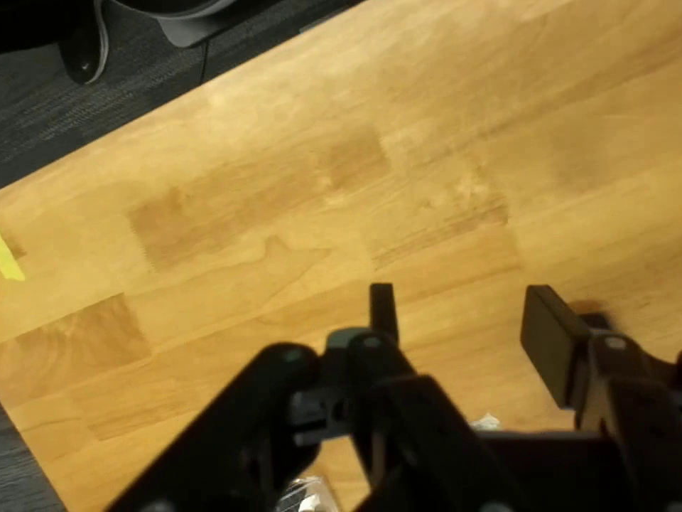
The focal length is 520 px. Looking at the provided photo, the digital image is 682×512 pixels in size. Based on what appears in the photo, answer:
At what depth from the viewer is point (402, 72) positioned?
1.483 ft

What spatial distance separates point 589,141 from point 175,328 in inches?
17.82

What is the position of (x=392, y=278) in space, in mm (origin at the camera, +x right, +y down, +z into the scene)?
(51, 22, 507)

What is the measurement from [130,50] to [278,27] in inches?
15.47

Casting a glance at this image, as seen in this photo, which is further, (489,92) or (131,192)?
(131,192)

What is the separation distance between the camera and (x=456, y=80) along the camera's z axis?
44.4 cm

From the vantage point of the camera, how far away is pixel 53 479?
0.683m

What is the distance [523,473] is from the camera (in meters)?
0.086

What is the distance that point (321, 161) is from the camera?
0.490 meters

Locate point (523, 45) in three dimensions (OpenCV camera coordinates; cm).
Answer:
(15.1, -17.4, 42.5)

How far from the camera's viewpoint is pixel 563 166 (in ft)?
1.456

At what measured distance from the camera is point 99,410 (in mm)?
635

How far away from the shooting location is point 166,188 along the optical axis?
0.534m

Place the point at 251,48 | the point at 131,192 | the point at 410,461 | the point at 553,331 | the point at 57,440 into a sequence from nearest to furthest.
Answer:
the point at 410,461
the point at 553,331
the point at 131,192
the point at 57,440
the point at 251,48

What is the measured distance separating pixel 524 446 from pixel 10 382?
72.3 centimetres

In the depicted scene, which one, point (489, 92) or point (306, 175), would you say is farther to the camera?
point (306, 175)

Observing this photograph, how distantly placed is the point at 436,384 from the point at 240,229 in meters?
0.447

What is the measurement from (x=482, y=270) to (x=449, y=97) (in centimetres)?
16.0

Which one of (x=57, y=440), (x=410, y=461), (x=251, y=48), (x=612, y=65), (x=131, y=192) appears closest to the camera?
(x=410, y=461)

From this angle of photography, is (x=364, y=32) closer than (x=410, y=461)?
No

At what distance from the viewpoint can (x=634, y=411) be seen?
91 millimetres

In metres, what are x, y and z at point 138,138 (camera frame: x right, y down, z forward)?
(-0.201, -0.117, 0.526)

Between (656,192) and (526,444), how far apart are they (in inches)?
16.65
